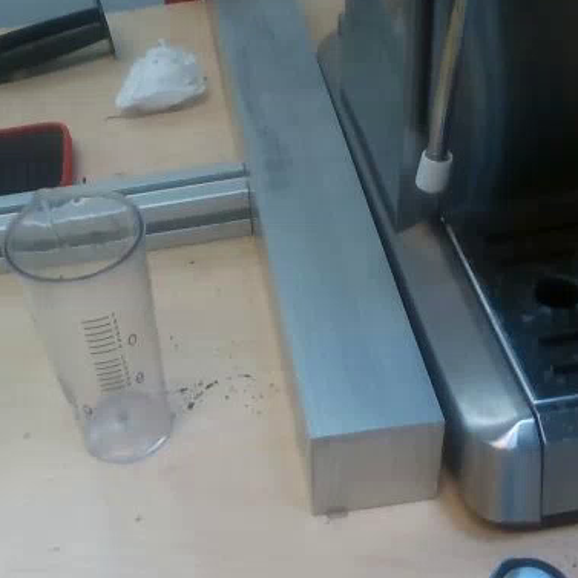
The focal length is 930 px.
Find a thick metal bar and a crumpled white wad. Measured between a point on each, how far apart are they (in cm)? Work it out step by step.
Thick metal bar: at (333, 282), depth ≈ 39.8 cm
Crumpled white wad: at (160, 78), depth ≈ 58.0 cm
Gap in the image plane ≈ 16.8 cm
Depth gap = 58.0 - 39.8 = 18.2 cm
Total distance = √(gap in the image plane² + depth gap²) = √(16.8² + 18.2²) = 24.8 cm
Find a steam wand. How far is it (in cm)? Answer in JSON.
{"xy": [440, 144], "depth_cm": 37.5}
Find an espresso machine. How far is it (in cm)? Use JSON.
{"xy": [502, 451], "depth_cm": 33.4}
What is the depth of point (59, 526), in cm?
39.1
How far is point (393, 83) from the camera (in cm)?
39.6
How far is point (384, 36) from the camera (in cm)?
41.5
